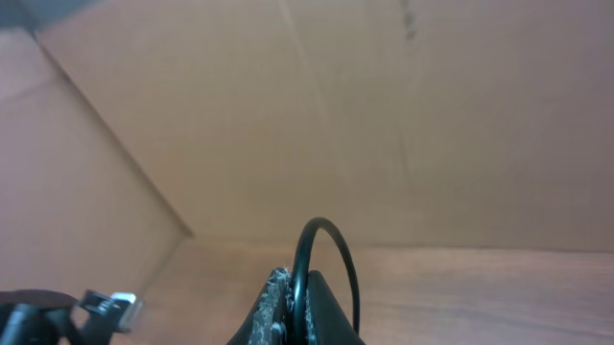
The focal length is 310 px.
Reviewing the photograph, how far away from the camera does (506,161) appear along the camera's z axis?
56.6cm

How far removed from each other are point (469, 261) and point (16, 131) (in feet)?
3.82

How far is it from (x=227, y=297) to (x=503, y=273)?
70.4cm

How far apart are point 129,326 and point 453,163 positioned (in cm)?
59.5

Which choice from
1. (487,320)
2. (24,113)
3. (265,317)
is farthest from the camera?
(24,113)

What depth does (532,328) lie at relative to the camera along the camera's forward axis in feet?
1.85

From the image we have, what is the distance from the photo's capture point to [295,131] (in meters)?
0.69

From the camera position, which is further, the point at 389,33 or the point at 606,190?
the point at 606,190

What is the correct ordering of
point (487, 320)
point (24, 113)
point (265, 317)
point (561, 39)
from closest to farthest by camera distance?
point (265, 317) < point (561, 39) < point (487, 320) < point (24, 113)

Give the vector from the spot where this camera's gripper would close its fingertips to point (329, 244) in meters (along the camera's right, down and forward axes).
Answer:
(0.074, 0.180, 0.812)

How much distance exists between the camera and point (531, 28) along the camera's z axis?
16.72 inches

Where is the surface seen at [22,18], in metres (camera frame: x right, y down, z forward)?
(-0.742, -0.402, 0.815)

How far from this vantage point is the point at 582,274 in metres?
0.60

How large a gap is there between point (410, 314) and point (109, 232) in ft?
2.99

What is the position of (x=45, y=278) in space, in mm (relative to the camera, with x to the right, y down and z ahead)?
(-699, 290, 832)

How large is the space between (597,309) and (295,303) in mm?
739

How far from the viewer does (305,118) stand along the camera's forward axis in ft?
2.15

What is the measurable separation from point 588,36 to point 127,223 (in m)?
1.20

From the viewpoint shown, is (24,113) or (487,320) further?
(24,113)

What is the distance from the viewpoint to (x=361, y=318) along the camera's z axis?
0.70m

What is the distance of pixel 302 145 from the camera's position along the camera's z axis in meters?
0.71

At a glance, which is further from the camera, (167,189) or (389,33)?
(167,189)

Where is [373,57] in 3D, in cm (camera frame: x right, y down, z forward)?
(11.7, -19.2, 52.6)

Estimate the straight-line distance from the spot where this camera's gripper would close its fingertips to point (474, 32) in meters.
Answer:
0.49

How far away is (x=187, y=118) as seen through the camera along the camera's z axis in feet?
2.56

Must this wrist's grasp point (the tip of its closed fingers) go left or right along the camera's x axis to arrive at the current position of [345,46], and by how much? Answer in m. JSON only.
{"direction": "right", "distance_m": 0.071}

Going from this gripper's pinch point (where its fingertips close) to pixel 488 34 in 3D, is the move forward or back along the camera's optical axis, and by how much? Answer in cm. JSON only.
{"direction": "forward", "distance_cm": 35.2}
